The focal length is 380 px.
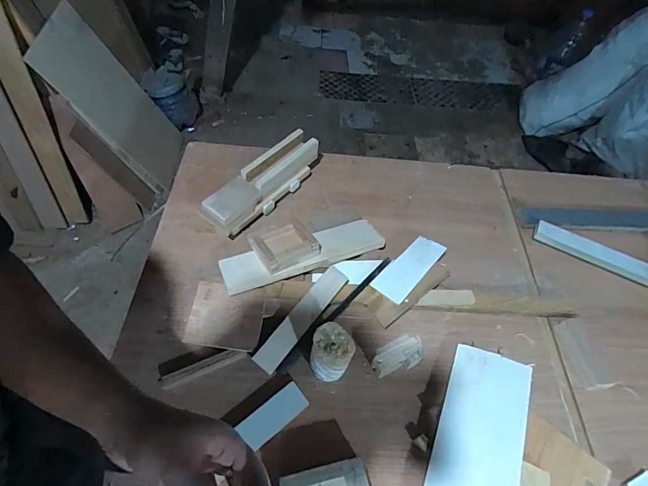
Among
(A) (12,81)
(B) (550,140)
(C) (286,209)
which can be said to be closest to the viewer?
(C) (286,209)

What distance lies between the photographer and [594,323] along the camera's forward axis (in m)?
0.73

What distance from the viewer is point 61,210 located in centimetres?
160.3

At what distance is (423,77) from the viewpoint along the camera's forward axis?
254.3 centimetres

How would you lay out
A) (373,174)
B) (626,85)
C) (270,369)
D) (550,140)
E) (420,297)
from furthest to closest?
(550,140), (626,85), (373,174), (420,297), (270,369)

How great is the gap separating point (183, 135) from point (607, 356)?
6.829 ft

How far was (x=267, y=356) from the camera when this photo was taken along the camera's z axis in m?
0.64

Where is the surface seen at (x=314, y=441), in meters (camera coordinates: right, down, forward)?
(-0.016, 0.311, 0.587)

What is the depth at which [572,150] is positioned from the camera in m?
2.11

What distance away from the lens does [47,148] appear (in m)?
1.48

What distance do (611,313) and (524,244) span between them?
0.20 metres

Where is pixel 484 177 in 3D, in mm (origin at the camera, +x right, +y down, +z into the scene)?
(397, -163, 939)

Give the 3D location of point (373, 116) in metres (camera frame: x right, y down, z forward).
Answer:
(0.293, -0.755, 2.241)

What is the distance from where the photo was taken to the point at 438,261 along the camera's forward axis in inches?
29.76

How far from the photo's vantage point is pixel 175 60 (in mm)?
2501

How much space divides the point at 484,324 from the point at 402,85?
6.833 feet

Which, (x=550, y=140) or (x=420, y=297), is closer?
(x=420, y=297)

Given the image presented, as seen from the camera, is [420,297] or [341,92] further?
[341,92]

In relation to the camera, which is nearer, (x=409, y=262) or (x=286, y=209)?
(x=409, y=262)

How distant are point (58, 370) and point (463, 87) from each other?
275.5 centimetres

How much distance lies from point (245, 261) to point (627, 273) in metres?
0.79

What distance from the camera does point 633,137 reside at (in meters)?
1.94

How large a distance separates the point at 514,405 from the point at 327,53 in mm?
2542
